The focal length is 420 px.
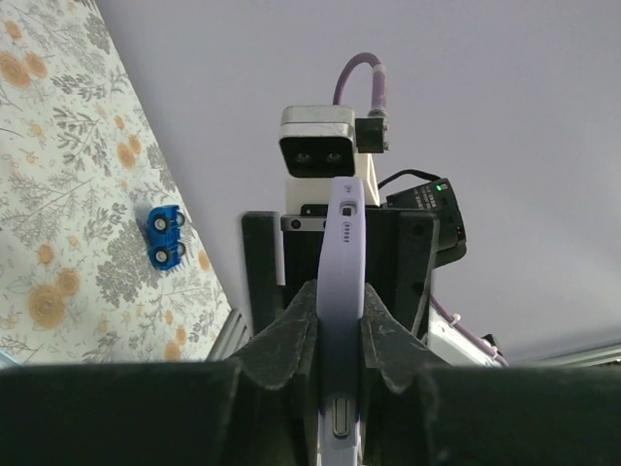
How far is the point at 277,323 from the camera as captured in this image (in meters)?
0.103

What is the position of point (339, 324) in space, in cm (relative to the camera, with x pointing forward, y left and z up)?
(10.8, -0.8, -2.4)

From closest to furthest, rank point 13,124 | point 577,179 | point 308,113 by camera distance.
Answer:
point 308,113 < point 13,124 < point 577,179

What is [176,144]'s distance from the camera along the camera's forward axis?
0.782 metres

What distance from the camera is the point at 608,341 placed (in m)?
0.828

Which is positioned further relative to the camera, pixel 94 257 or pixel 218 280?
pixel 218 280

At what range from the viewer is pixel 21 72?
0.502 metres

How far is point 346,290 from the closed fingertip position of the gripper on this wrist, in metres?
0.040

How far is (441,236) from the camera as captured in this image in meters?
0.317

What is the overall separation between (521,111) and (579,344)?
520 mm

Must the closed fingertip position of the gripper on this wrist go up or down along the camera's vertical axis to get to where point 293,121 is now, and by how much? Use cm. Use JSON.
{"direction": "up", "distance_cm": 8.2}

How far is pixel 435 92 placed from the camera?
0.699m

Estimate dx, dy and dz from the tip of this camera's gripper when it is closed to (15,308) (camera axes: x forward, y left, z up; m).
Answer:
(0.264, 0.287, -0.050)

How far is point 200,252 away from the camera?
2.630 ft

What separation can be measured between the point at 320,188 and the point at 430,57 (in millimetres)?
531

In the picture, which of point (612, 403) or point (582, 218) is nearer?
point (612, 403)

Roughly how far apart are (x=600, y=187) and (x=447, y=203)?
58.8cm

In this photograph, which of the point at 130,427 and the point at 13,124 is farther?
the point at 13,124

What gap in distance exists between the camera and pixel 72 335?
0.466m

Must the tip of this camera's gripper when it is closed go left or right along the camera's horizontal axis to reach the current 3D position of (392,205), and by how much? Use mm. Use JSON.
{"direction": "right", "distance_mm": 54}

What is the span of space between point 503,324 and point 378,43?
60.5 centimetres

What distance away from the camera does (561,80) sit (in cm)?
66.4

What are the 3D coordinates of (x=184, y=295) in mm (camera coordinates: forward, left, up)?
(705, 205, -103)

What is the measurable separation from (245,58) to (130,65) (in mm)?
198

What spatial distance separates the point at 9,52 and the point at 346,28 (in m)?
0.458

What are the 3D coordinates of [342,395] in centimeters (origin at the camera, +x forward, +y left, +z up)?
(11.1, -0.9, -4.4)

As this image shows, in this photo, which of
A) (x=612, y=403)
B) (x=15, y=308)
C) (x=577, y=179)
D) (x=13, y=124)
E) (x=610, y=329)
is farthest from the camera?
(x=610, y=329)
